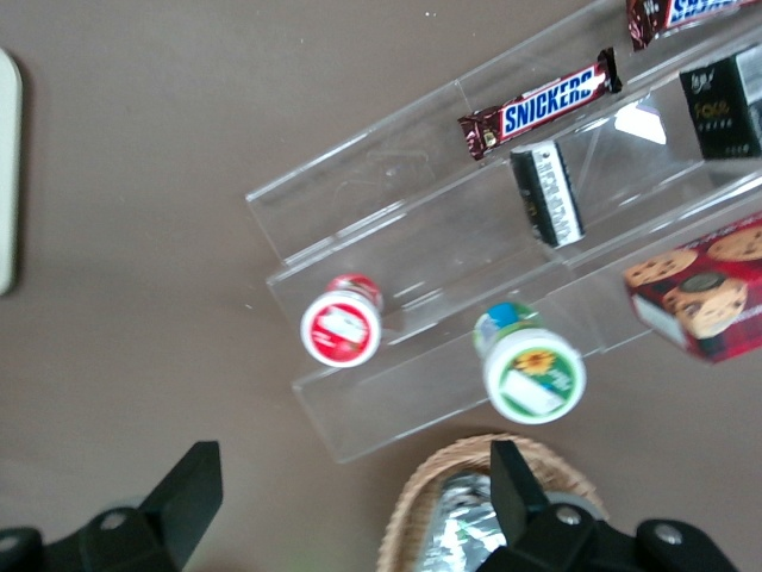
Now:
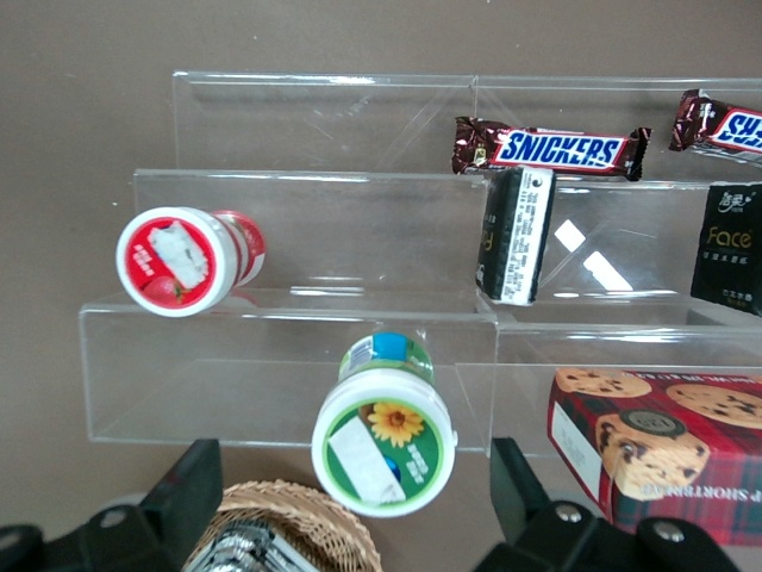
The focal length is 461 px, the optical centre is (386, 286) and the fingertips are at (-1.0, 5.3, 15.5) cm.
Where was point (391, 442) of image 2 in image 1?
[538, 374]
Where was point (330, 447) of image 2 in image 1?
[504, 393]
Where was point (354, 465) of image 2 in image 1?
[524, 396]
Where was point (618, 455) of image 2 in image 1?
[686, 315]
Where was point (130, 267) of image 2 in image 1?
[318, 347]
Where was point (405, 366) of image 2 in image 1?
[521, 325]
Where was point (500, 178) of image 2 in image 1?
[516, 158]
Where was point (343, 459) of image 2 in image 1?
[516, 396]
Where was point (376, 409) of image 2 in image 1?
[520, 360]
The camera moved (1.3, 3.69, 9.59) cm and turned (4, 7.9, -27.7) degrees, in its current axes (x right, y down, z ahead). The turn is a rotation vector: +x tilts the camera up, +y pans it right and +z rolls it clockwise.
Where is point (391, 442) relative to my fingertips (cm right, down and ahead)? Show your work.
Same point in image 1: (538, 374)
Lens distortion: small, but the shift is too small to rely on once the turn is undone
Depth: about 17.2 cm
Right of the camera = (x - centre x) * depth / focal length = (391 - 386) * 17.2 / 461 = 0.2 cm
Down from the camera = (y - centre y) * depth / focal length = (442 - 286) * 17.2 / 461 = 5.8 cm
From the fingertips = (right, down, depth) - fingertips = (0.2, 5.8, 17.2) - (-1.0, 5.3, 15.5) = (1.2, 0.5, 1.7) cm
Between the fingers? no
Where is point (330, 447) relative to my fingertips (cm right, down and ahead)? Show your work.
Same point in image 1: (504, 393)
Lens distortion: small
With the camera's turn undone = (504, 393) rotated by (-4, -7.9, 27.7) degrees = (372, 452)
Disparity in x = 372 - 330 = 42 px
Pixels from centre = 372 - 386 = -14 px
Depth = (focal length * move right - pixels from centre * move ahead) / disparity = (461 * 1.3 - (-14) * 9.59) / 42 = (599.3 - (-134.26)) / 42 = 733.56 / 42 = 17.5 cm
Right of the camera = (x - centre x) * depth / focal length = (330 - 386) * 17.5 / 461 = -2.1 cm
Down from the camera = (y - centre y) * depth / focal length = (447 - 286) * 17.5 / 461 = 6.1 cm
From the fingertips = (right, down, depth) - fingertips = (-2.1, 6.1, 17.5) - (-1.0, 5.3, 15.5) = (-1.1, 0.8, 2.0) cm
Between the fingers? no
